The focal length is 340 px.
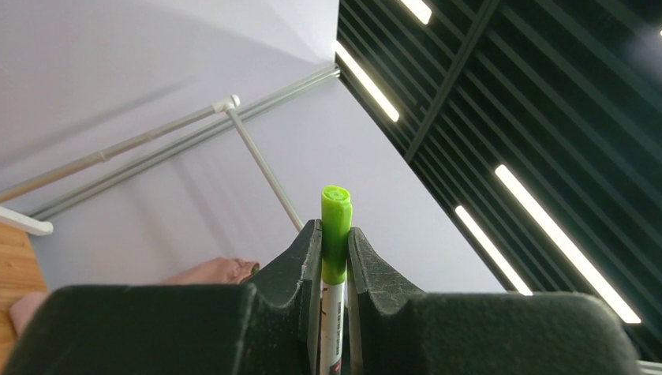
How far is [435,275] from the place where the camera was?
0.894m

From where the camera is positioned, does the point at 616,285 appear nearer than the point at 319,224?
No

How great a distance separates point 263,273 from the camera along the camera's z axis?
0.089m

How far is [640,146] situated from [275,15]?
6.165 ft

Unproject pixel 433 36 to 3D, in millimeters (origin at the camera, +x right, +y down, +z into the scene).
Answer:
(726, -1065, 2393)

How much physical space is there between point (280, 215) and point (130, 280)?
402 mm

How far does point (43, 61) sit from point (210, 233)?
1.617ft

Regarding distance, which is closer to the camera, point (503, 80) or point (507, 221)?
point (503, 80)

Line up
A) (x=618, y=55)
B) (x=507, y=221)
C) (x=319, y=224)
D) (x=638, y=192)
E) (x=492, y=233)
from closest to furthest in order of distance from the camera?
(x=319, y=224) → (x=618, y=55) → (x=638, y=192) → (x=507, y=221) → (x=492, y=233)

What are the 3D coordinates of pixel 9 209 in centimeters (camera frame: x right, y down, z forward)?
(-77.5, 5.4, 82.6)

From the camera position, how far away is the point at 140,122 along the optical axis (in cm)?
84.1

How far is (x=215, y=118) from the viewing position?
974 millimetres

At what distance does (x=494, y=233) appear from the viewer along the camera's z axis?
9.476 ft

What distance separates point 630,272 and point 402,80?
2.106 meters

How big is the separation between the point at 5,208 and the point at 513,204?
276.3 cm

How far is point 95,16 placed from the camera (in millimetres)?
589

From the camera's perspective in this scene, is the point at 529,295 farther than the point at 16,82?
No

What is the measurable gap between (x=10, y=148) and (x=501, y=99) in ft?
7.759

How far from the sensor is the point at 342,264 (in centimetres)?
14.0

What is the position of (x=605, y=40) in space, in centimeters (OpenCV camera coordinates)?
(128.0, -68.4, 155.4)

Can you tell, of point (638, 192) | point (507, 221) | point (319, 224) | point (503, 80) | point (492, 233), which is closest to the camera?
point (319, 224)

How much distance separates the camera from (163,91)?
0.808m

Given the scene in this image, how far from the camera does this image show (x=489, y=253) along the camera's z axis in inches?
119.55
